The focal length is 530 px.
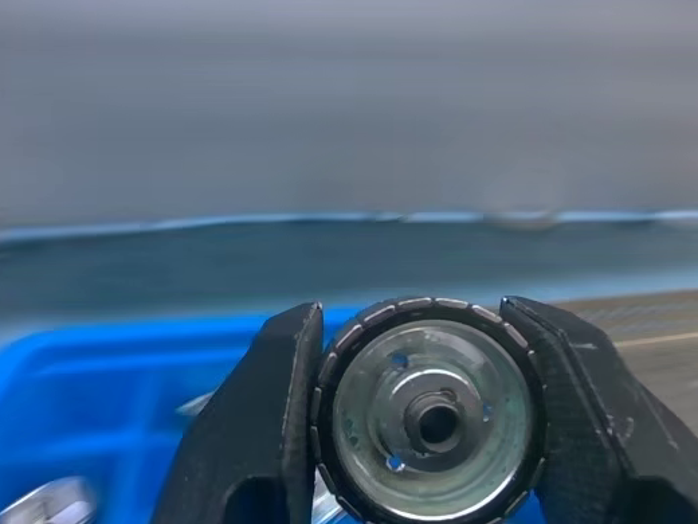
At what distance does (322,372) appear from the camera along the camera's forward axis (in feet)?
0.263

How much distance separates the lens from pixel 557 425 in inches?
2.87

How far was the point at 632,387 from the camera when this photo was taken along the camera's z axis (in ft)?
0.216

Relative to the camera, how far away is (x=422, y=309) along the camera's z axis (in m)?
0.084

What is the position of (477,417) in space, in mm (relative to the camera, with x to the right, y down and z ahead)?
(19, 23, 78)

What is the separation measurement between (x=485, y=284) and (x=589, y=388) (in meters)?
0.402

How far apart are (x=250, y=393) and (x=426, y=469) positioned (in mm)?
30

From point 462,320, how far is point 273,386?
0.032 m

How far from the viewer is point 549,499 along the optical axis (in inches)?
2.89

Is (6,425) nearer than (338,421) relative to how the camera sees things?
No

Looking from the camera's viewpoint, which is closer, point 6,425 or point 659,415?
point 659,415

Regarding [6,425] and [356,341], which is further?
[6,425]

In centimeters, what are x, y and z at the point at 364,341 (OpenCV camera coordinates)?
(0.2, 1.3, 8.2)

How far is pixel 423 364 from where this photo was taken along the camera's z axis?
0.080 m

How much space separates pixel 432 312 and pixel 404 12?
1.737ft

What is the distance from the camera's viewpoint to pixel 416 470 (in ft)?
0.259

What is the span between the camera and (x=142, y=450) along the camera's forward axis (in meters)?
0.231
